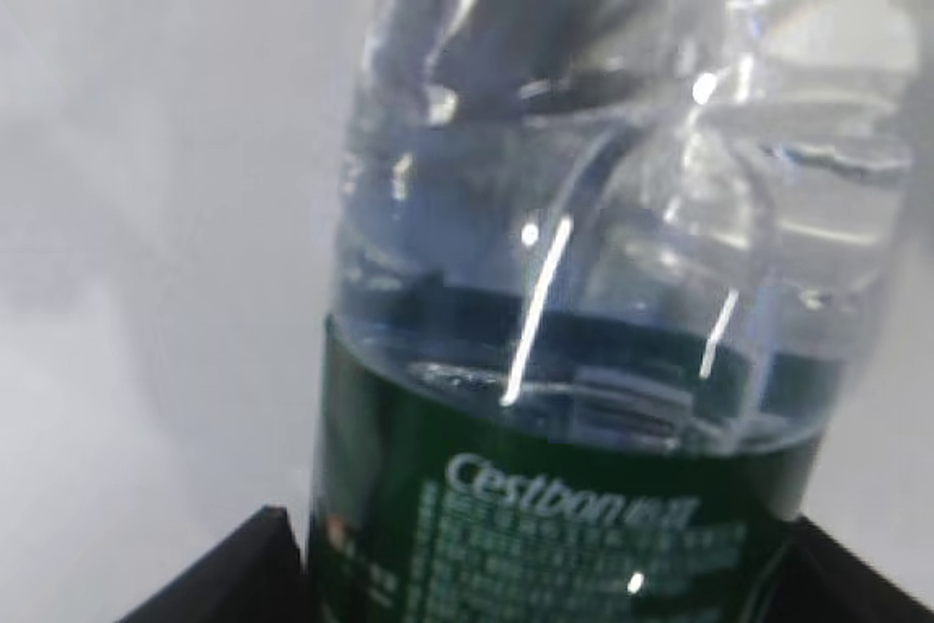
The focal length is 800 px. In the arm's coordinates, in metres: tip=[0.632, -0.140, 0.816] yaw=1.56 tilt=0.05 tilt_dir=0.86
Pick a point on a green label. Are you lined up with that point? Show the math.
Green label: pixel (538, 607)
Spot straight below the gripper: (517, 529)
Gap right in the image: about 0.000 m
Gap up in the image: about 0.019 m (measured parallel to the ground, though from here the point appears below the landing spot)
Image right, in the arm's axes = (cos(yaw), sin(yaw)) = (cos(1.56), sin(1.56)) = (0.011, 1.000)
Image up, in the arm's axes = (-sin(yaw), cos(yaw)) = (-1.000, 0.011)
Move = gap right * image right + gap up * image up = 0.000 * (0.011, 1.000) + 0.019 * (-1.000, 0.011) = (-0.019, 0.000) m
Goal = tip + move = (0.632, -0.140) + (-0.019, 0.000) = (0.613, -0.140) m
Distance to move = sqrt((-0.019)^2 + 0.000^2) = 0.019 m
Lined up (within 0.02 m)? 0.019 < 0.02, so yes
